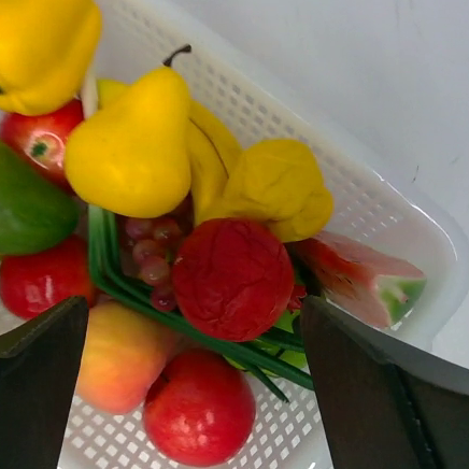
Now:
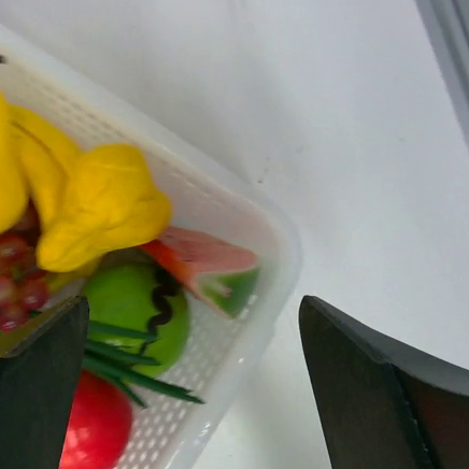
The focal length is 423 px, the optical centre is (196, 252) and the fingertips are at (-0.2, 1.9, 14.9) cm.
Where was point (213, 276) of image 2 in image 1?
[392, 280]
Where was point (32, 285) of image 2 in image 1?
[182, 269]
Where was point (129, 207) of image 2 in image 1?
[300, 200]
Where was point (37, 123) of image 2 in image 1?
[201, 113]
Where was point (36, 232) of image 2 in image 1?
[187, 219]
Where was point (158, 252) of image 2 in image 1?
[314, 251]
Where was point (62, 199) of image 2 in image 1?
[223, 189]
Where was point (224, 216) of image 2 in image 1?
[383, 220]
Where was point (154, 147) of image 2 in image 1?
[323, 144]
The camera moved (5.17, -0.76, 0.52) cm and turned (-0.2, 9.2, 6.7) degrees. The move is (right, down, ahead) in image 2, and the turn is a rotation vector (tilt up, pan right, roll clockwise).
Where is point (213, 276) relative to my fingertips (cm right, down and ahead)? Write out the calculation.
Match in image 1: (392, 280)
Lens distortion: small
Without the rotation = (392, 280) rotated by (0.2, -9.2, -6.7) degrees = (316, 259)
Shift in x = 316 − 213 = 103 px
Pixels from centre = 316 − 196 = 120 px
Depth = (focal length × move right − pixels from centre × move ahead) / shift = (423 × 5.17 − 120 × 0.52) / 103 = (2186.91 − 62.4) / 103 = 2124.51 / 103 = 20.6 cm
Right of the camera = (x − centre x) × depth / focal length = (213 − 196) × 20.6 / 423 = 0.8 cm
Down from the camera = (y − centre y) × depth / focal length = (276 − 252) × 20.6 / 423 = 1.2 cm
From the fingertips = (right, down, depth) − fingertips = (0.8, 1.2, 20.6) − (-0.2, 1.9, 14.9) = (1.0, -0.7, 5.7) cm
Between the fingers? no
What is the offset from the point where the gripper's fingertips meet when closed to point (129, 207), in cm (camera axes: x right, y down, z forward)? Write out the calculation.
Match in image 1: (300, 200)
Lens distortion: small
Without the rotation = (300, 200) rotated by (0.2, -9.2, -6.7) degrees = (224, 192)
Shift in x = 224 − 129 = 95 px
Pixels from centre = 224 − 196 = 28 px
Depth = (focal length × move right − pixels from centre × move ahead) / shift = (423 × 5.17 − 28 × 0.52) / 95 = (2186.91 − 14.56) / 95 = 2172.35 / 95 = 22.9 cm
Right of the camera = (x − centre x) × depth / focal length = (129 − 196) × 22.9 / 423 = -3.6 cm
Down from the camera = (y − centre y) × depth / focal length = (207 − 252) × 22.9 / 423 = -2.4 cm
From the fingertips = (right, down, depth) − fingertips = (-3.6, -2.4, 22.9) − (-0.2, 1.9, 14.9) = (-3.4, -4.3, 8.0) cm
Between the fingers? no
